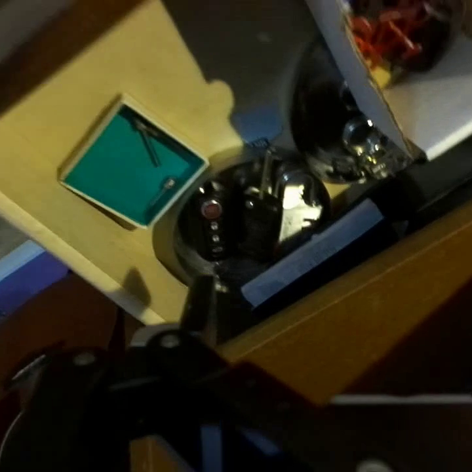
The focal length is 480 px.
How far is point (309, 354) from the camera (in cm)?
31.8
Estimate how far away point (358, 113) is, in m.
0.351
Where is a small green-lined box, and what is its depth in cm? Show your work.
Position in the image: (133, 166)
Endpoints: (102, 208), (164, 128)
Size in pixels = √((164 - 102)² + (208 - 128)²) = 101 px
Physical size ≈ 7.1 cm
Distance from the camera = focal length · physical size / size in pixels = 480 · 7.1 / 101 = 33.7 cm
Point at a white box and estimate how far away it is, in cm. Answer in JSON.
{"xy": [468, 98], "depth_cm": 26.8}
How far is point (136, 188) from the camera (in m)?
0.338
